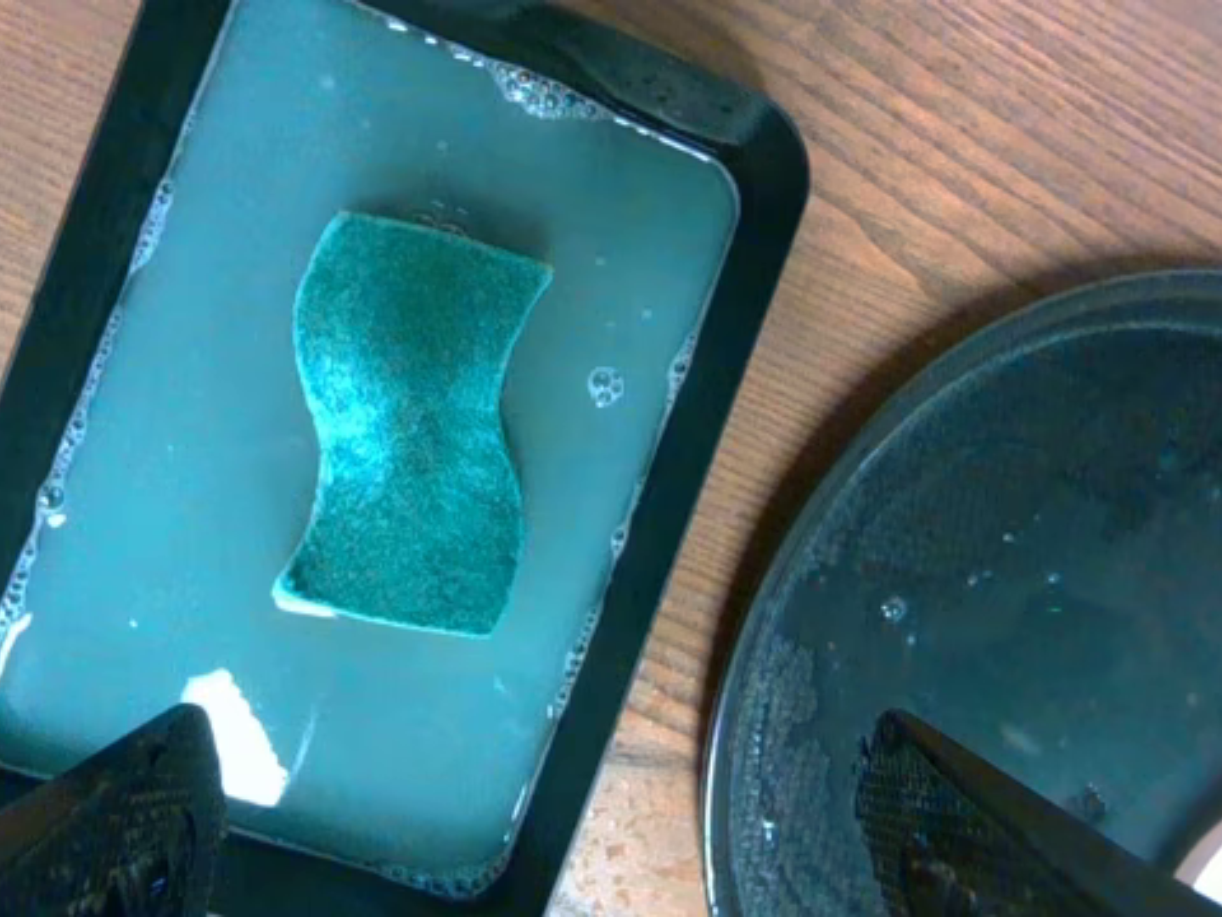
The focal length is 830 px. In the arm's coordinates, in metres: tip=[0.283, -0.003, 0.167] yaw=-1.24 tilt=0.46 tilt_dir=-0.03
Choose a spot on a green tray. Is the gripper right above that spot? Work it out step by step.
Green tray: pixel (706, 431)
Where the gripper would land: (450, 563)
Offset right in the image ~ 0.080 m
Offset up in the image ~ 0.039 m
Image right, in the arm's axes = (cos(yaw), sin(yaw)) = (cos(-1.24), sin(-1.24)) = (0.325, -0.946)
Image up, in the arm's axes = (-sin(yaw), cos(yaw)) = (0.946, 0.325)
Move = offset right * image right + offset up * image up = 0.080 * (0.325, -0.946) + 0.039 * (0.946, 0.325) = (0.063, -0.063) m
Goal = tip + move = (0.283, -0.003) + (0.063, -0.063) = (0.346, -0.066) m
Distance to move = sqrt(0.063**2 + (-0.063)**2) = 0.089 m
Lined up (within 0.02 m)? 0.089 >= 0.02, so no
